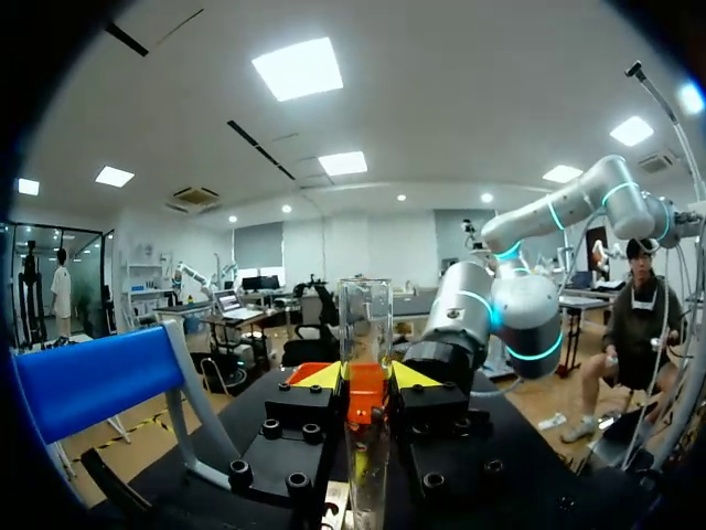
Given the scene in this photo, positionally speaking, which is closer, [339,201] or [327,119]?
[327,119]

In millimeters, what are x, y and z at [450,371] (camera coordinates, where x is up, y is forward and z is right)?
(-87, 194, 79)

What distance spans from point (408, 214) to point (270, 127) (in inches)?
149.95

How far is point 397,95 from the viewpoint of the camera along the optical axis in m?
1.626

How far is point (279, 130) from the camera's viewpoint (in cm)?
201.1

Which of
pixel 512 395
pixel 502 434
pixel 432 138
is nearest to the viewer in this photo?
pixel 502 434

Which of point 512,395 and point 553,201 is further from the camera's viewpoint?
point 512,395

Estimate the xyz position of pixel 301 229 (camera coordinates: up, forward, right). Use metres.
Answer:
(1.115, 5.292, -1.484)

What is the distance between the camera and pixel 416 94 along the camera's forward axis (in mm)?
1595

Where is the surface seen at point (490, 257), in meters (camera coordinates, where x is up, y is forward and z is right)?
(0.194, 2.164, 1.286)

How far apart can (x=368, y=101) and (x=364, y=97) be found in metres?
0.062

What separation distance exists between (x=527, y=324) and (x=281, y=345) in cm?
360.5

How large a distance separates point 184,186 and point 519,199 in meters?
6.294

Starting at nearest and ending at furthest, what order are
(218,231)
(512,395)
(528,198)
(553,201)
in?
(553,201), (512,395), (528,198), (218,231)

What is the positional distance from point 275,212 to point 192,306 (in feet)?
9.146

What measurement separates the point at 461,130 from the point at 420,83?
92.7 centimetres

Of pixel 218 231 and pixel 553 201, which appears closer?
pixel 553 201

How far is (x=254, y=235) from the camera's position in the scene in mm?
5349

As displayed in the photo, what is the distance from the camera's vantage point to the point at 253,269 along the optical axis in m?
5.340

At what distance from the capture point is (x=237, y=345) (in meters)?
2.306

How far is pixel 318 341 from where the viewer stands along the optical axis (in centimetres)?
164.2

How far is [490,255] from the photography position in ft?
7.076

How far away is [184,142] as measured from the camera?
66.43 inches
